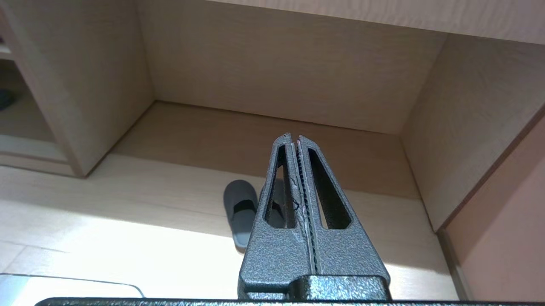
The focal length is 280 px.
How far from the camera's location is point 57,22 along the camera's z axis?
71.9 centimetres

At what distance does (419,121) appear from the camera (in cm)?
107.2

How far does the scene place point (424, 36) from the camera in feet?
3.178

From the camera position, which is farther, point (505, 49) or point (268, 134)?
point (268, 134)

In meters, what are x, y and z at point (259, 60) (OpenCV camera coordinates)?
(-0.057, -0.382, 1.119)

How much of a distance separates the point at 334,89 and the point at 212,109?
55.9cm

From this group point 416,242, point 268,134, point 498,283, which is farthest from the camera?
point 268,134

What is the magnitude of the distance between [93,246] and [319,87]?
96.2cm

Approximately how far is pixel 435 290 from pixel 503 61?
62.4 centimetres

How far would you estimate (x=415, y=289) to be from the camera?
73.5 cm

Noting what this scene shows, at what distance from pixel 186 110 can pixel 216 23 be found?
0.412 metres

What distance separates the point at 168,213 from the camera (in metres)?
0.854

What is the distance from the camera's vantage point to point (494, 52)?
716 millimetres

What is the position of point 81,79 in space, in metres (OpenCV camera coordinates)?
(-0.584, -0.228, 0.829)

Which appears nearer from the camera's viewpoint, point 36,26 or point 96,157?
point 36,26

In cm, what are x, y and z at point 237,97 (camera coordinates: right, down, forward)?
(-16.1, -25.7, 124.0)

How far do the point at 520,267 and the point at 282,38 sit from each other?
96.8 centimetres

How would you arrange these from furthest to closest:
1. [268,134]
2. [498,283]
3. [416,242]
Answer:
[268,134], [416,242], [498,283]

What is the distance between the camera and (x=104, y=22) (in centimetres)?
88.9

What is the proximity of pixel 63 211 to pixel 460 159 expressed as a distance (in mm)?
1196

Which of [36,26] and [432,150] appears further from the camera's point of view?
[432,150]

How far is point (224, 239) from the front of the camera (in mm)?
805

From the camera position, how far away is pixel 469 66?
0.810m
